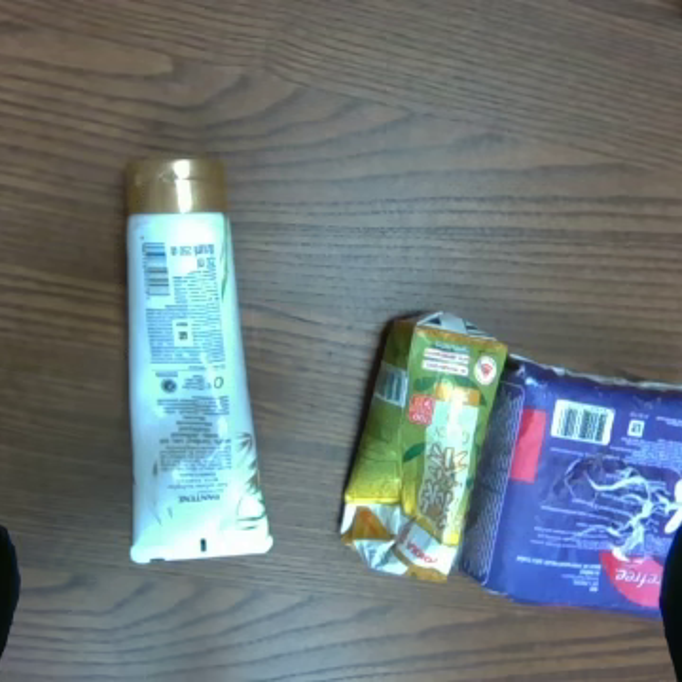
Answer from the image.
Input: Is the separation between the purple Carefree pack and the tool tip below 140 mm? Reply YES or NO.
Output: NO
